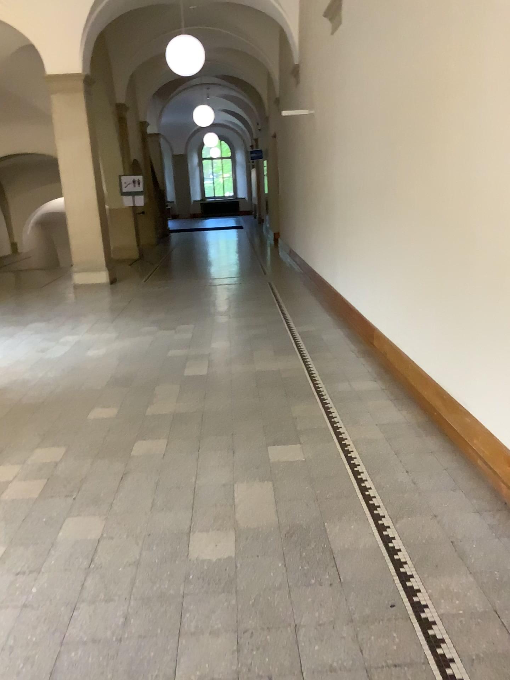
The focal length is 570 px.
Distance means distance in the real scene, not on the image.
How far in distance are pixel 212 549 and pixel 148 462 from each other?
93cm

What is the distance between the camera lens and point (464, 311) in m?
3.13

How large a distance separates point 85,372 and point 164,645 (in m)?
3.18

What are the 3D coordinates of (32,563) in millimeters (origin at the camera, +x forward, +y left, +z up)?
(2354, 919, -955)

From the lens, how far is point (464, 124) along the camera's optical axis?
9.77 feet

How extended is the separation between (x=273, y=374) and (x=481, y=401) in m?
1.87

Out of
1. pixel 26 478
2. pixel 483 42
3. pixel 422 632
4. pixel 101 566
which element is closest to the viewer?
pixel 422 632

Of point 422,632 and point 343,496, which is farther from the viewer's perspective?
point 343,496

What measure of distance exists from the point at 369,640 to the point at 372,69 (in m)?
4.36

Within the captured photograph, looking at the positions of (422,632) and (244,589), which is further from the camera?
(244,589)

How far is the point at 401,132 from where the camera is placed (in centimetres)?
405

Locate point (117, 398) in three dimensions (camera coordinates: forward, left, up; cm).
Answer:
(418, 101, -49)

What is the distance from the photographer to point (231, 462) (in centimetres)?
315

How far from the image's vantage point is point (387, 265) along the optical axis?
179 inches

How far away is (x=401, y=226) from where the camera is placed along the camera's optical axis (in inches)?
163

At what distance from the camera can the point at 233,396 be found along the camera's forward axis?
13.6ft

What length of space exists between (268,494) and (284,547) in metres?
0.44

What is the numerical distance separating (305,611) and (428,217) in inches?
98.8

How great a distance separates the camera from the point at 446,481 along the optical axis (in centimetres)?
282

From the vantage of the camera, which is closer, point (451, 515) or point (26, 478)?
point (451, 515)

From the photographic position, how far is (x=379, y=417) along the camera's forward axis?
3.65 metres

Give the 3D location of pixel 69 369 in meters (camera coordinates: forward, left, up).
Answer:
(4.87, 1.58, -0.31)

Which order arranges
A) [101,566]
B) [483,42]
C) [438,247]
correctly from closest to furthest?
1. [101,566]
2. [483,42]
3. [438,247]
